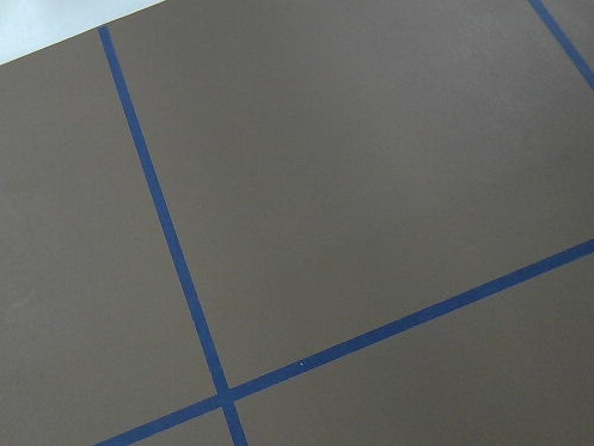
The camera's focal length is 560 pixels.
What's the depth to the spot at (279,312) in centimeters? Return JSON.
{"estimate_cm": 45.6}
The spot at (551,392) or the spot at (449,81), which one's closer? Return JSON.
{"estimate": "spot at (551,392)"}
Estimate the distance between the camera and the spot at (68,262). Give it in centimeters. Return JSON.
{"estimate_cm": 48.6}
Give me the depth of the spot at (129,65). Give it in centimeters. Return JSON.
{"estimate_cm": 55.3}
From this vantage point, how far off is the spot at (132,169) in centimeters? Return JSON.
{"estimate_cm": 51.3}
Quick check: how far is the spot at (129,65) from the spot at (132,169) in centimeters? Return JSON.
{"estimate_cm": 11.6}
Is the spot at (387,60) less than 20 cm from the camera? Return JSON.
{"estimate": false}
